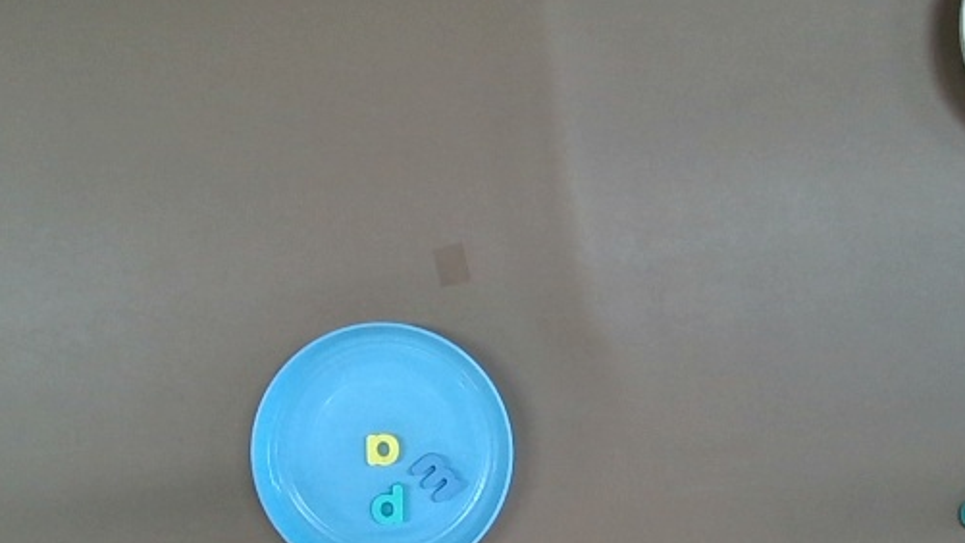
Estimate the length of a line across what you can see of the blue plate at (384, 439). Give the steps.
Real size ≈ 19.7 cm
Opposite edges: (251, 453), (511, 453)
Size in pixels = 511 - 251 = 260 px
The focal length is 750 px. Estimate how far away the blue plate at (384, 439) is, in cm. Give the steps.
Distance = focal length × real size / size in pixels = 750 × 19.7 / 260 = 56.8 cm
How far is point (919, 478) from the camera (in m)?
0.586
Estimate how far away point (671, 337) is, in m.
0.582
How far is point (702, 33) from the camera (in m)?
0.571
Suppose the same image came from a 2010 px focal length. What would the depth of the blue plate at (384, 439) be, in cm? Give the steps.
Distance = focal length × real size / size in pixels = 2010 × 19.7 / 260 = 152.3 cm
